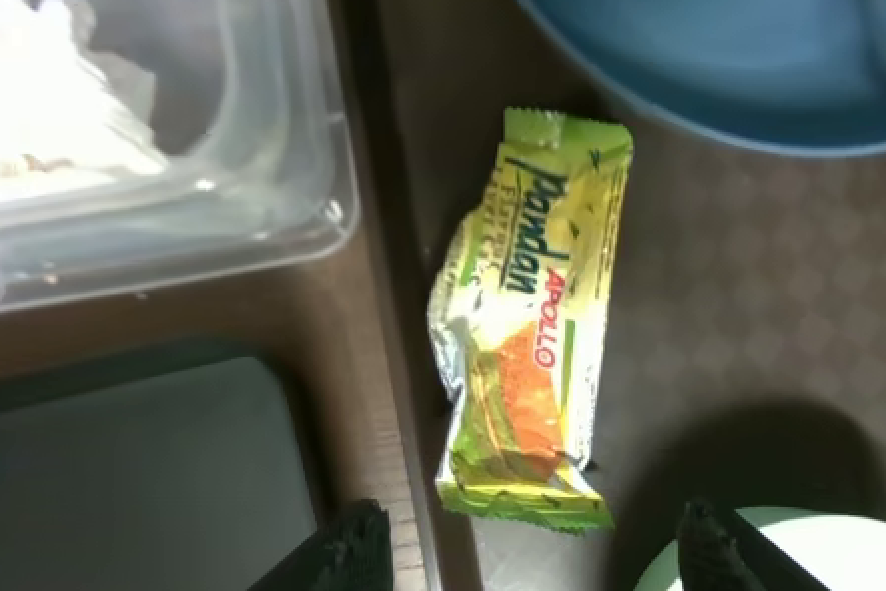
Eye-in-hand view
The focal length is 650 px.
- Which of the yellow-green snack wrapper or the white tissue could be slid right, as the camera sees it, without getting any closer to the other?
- the yellow-green snack wrapper
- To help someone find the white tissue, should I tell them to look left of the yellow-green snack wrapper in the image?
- yes
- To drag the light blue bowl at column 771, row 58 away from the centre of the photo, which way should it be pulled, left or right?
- right
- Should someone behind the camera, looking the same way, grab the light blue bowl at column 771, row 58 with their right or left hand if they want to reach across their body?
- left
